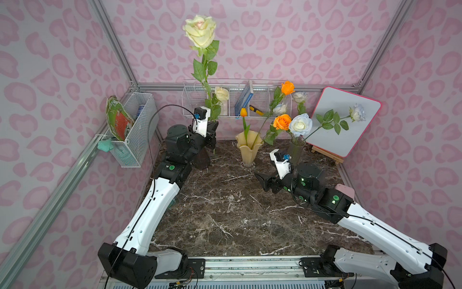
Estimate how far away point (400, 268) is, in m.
0.479
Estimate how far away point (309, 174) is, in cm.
47.8
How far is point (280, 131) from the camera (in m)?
0.764
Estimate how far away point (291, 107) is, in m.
0.917
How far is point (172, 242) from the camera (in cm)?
81.9
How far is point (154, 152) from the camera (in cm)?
121.0
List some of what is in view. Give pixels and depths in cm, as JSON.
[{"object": "yellow utility knife", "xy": [253, 108], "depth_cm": 99.7}, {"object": "wooden easel", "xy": [337, 160], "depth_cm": 107.3}]
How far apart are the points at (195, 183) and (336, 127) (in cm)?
77.8
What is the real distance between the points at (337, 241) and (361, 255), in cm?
26.7
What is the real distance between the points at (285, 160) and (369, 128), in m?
0.685
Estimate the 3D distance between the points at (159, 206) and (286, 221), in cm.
64.1
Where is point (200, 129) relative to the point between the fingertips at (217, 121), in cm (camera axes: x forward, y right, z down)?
-8.9, -4.3, 3.9
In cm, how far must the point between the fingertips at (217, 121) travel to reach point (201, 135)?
10.8
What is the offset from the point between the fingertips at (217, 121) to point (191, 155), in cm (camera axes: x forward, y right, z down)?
-11.3, -6.6, 12.4
